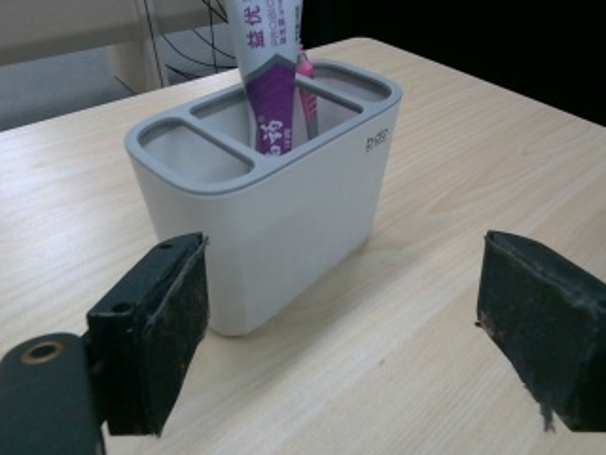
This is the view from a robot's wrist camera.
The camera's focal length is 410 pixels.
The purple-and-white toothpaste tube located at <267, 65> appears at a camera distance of 20.5 centimetres.
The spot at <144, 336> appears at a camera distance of 6.7 centimetres.
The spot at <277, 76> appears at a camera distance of 21.0 centimetres.
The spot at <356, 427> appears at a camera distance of 20.8 centimetres.
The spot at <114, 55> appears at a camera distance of 191.4 centimetres.
